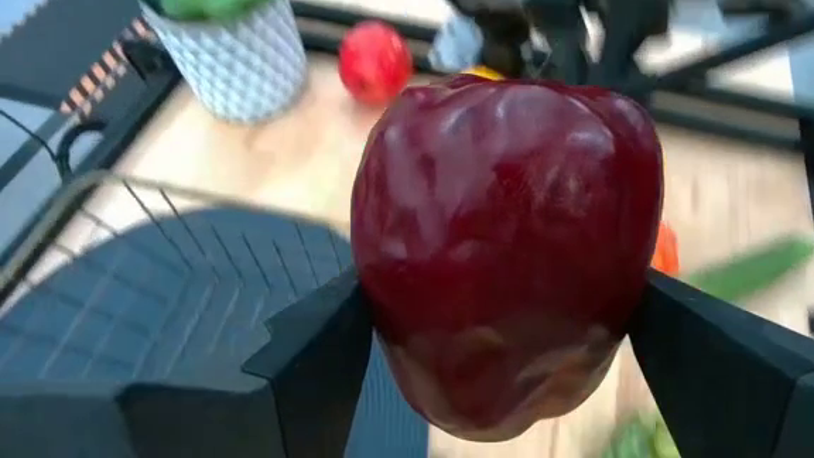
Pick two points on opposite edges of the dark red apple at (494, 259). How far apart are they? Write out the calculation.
True size ≈ 5.8 cm
Endpoints: (352, 248), (647, 271)
Apparent size = √((647 − 352)² + (271 − 248)²) = 296 px
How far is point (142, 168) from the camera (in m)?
0.479
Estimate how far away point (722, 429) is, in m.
0.071
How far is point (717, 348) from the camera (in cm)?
7.1
